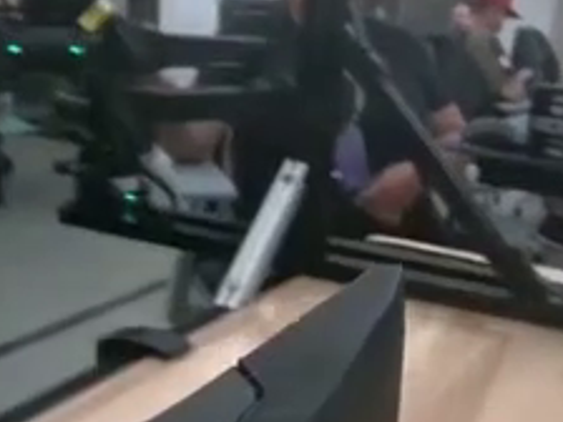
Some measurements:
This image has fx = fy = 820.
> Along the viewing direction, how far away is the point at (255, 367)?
7.8 centimetres.
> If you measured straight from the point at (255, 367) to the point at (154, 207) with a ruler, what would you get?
85.9 centimetres.
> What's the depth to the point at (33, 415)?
53.1 centimetres.
